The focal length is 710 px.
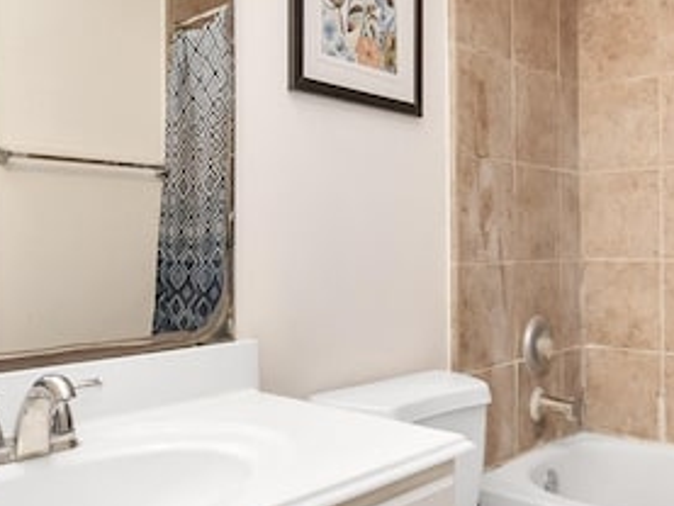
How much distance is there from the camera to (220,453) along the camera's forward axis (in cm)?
100

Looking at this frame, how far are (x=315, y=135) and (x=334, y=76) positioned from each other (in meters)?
0.14

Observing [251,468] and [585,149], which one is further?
[585,149]

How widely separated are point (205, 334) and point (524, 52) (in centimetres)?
137

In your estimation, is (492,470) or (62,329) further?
(492,470)

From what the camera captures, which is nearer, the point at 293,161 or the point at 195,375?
the point at 195,375

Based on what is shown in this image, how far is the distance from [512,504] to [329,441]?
3.09 ft

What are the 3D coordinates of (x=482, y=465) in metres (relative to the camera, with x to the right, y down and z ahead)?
(0.38, 0.54, 1.79)

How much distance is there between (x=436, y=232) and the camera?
6.03 feet

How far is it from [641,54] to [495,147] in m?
0.68

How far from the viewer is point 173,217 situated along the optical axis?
4.22ft

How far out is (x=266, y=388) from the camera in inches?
56.8

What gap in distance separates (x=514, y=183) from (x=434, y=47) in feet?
1.58

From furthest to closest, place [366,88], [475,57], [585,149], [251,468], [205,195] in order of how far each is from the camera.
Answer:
[585,149] → [475,57] → [366,88] → [205,195] → [251,468]

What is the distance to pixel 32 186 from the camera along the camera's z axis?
113 cm

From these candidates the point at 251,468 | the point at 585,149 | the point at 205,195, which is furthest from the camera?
the point at 585,149

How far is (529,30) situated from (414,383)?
1.19m

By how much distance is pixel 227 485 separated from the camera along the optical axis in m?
0.95

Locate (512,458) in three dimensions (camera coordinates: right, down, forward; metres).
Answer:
(0.51, 0.59, 2.00)

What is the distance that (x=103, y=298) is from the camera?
1.20 metres

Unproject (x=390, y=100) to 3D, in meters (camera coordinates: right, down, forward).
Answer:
(0.13, -0.36, 1.68)

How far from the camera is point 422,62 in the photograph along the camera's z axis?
5.85 feet

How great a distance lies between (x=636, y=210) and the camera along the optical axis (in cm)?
223
